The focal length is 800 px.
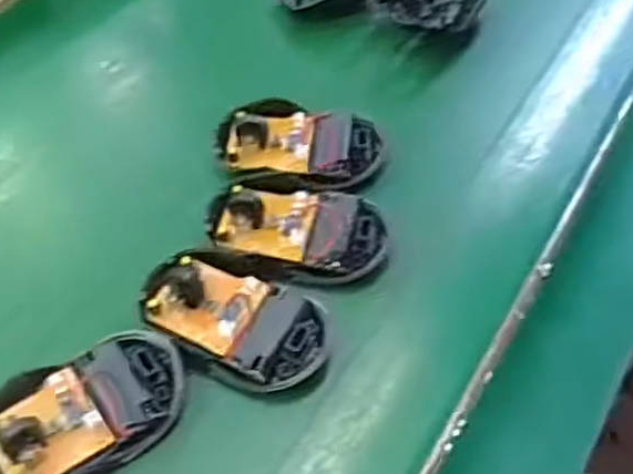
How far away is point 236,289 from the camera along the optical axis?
1.312ft

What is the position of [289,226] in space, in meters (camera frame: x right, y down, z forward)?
(-0.016, -0.006, 0.423)

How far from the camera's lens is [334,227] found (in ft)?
1.379

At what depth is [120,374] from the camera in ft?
1.167

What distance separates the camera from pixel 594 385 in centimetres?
37.8

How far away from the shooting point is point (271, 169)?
1.473 ft

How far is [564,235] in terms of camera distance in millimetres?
440

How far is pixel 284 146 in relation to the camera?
0.460 m

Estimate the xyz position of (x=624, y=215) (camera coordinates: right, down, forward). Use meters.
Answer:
(0.160, -0.012, 0.446)

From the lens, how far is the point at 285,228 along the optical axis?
42.2cm

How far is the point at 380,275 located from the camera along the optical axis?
16.63 inches
